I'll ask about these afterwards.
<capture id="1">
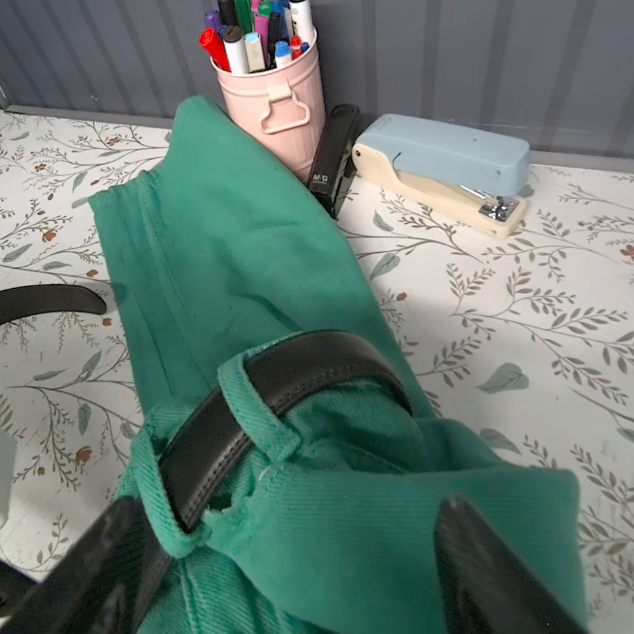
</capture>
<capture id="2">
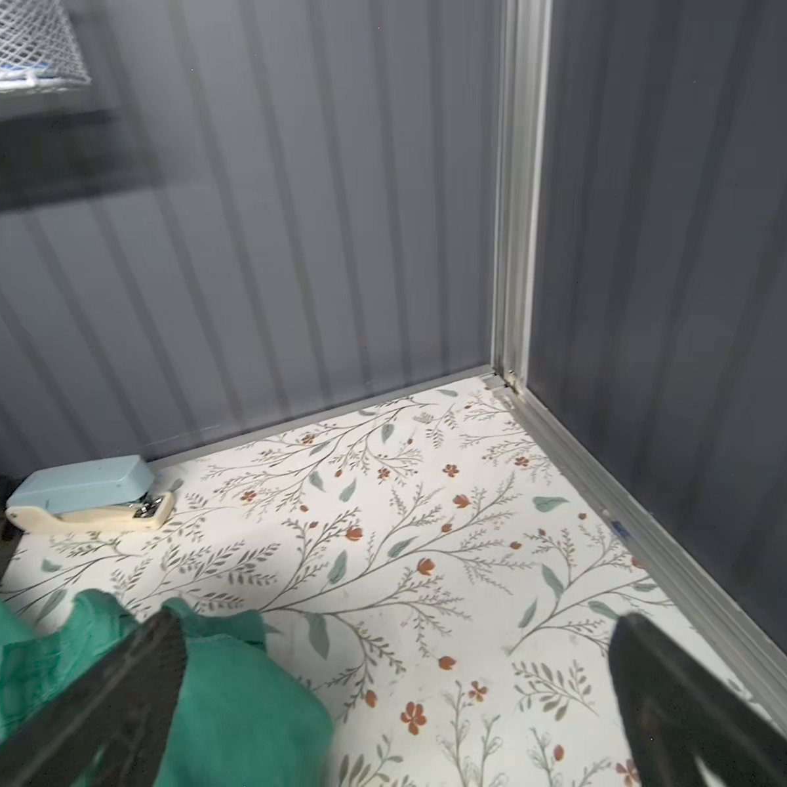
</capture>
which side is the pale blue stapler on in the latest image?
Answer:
Left
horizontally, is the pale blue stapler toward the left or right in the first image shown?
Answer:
Right
